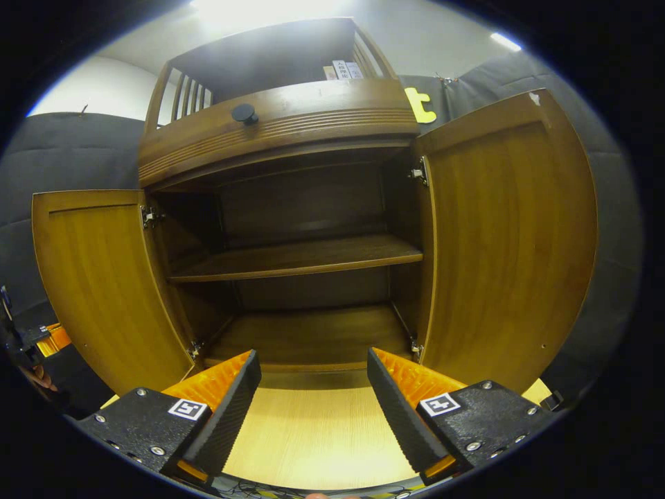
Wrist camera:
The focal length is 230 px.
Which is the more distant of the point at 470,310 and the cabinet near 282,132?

The cabinet near 282,132

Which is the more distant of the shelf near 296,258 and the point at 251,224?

The point at 251,224

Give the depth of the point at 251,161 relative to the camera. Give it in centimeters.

33.7 cm

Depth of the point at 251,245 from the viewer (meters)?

0.719 m

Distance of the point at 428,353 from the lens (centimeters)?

38.1 cm

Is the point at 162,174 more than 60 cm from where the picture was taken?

No

